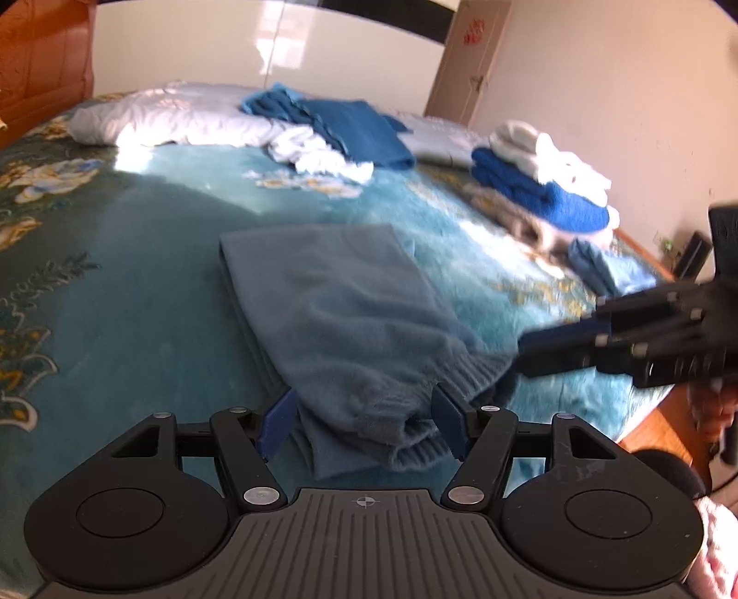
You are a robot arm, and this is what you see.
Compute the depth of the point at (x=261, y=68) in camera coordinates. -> 1.45 m.
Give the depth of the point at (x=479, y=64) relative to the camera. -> 2.63 m.
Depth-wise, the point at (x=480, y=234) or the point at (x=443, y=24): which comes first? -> The point at (x=480, y=234).
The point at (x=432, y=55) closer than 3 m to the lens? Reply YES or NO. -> YES.
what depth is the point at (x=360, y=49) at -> 1.56 m.
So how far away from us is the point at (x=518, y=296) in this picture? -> 0.38 m.
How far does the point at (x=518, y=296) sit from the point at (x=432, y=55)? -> 2.11 m.
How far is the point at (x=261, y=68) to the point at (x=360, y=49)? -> 0.58 m.
